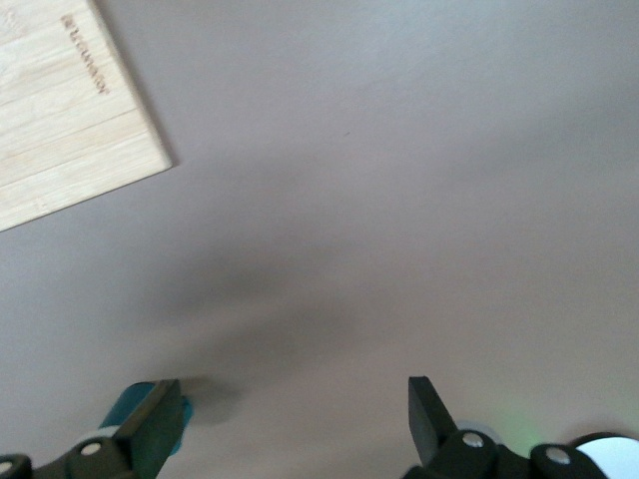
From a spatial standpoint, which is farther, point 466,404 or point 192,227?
point 466,404

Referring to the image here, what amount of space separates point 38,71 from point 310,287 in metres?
0.346

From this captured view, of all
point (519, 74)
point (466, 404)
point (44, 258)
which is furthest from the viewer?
point (466, 404)

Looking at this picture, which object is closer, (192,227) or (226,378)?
(192,227)

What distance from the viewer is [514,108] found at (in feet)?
1.292

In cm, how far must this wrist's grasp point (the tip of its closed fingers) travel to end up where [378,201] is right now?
29.2

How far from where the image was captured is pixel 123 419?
44.5 centimetres

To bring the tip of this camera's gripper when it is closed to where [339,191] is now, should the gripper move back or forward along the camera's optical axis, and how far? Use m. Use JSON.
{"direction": "forward", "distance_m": 0.258}

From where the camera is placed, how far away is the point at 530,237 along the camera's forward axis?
445 millimetres

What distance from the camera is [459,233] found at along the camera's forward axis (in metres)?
0.442

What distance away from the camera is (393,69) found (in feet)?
1.244

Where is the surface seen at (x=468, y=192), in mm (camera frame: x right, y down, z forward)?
(162, -54, 425)

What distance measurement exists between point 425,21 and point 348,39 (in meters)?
0.075

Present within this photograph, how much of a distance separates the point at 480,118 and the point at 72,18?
0.398 metres

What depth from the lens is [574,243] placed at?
44.9 cm

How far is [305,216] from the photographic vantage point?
43.2 centimetres

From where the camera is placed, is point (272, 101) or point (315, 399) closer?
point (272, 101)

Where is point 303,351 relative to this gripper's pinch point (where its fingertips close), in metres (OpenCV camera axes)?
(-0.014, 0.083, 0.334)

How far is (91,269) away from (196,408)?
23.0cm

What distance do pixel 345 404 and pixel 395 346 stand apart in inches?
4.46

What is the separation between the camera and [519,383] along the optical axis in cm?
52.2

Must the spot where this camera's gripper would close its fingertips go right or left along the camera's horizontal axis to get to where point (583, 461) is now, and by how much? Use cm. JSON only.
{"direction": "right", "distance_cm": 7.5}

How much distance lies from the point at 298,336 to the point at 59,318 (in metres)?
0.292

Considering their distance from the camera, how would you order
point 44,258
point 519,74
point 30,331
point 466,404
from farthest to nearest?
point 466,404 → point 30,331 → point 44,258 → point 519,74

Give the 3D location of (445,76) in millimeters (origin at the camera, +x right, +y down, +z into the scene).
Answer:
(123, -164, 382)

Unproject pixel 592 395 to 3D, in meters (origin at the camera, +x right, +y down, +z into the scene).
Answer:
(0.376, 0.215, 0.531)

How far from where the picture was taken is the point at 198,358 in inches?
19.58
